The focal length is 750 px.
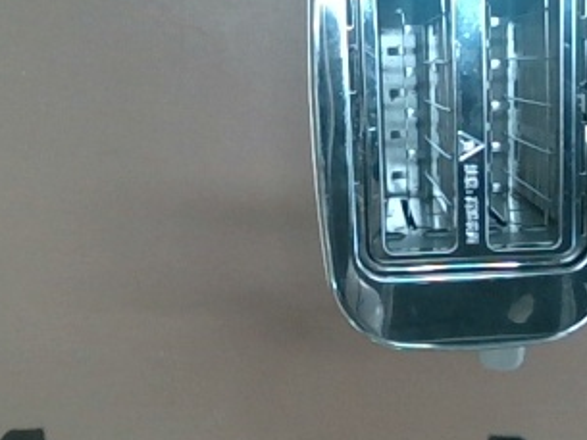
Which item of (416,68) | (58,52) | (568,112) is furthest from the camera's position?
(58,52)

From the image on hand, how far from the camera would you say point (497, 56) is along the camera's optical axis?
1.464 feet

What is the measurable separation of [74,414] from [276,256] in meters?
0.207

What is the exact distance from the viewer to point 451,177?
0.369 meters

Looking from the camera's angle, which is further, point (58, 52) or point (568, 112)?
point (58, 52)

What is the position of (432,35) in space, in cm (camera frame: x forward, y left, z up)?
(38.1, -7.2, 9.6)

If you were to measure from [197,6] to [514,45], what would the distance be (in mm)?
230

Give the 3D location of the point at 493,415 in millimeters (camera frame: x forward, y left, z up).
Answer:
(581, -156, -152)

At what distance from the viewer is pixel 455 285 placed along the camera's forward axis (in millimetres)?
375

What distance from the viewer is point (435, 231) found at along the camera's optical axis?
382 mm

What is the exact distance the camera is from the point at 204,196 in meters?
0.561

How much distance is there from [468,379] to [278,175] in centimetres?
21.5

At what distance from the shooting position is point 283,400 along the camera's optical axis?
0.590m

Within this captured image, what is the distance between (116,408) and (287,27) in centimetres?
32.5

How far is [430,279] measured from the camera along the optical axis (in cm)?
37.4

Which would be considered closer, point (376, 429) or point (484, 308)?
point (484, 308)

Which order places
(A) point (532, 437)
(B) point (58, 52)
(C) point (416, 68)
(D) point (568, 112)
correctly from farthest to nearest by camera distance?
(A) point (532, 437) > (B) point (58, 52) > (C) point (416, 68) > (D) point (568, 112)

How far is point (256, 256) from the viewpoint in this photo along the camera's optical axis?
0.568 meters

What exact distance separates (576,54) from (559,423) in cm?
33.7

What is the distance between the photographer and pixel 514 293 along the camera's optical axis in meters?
0.374

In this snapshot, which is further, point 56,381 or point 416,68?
point 56,381

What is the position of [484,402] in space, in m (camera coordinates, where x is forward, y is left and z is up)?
(0.580, -0.148, -0.141)

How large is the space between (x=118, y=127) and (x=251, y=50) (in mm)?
114
